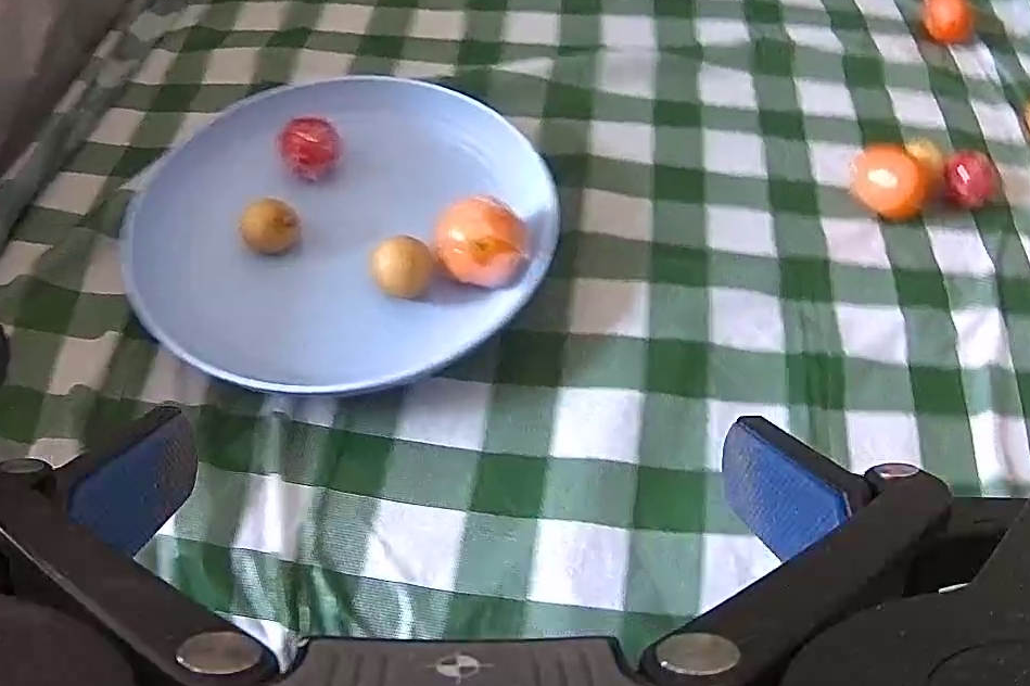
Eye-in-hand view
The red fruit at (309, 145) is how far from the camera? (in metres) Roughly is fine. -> 0.40 m
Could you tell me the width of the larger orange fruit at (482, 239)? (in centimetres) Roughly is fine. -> 4 cm
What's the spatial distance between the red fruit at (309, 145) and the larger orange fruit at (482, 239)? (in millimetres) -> 113 mm
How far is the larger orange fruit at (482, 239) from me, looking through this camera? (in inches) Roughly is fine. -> 13 in
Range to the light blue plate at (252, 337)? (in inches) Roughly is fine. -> 13 in
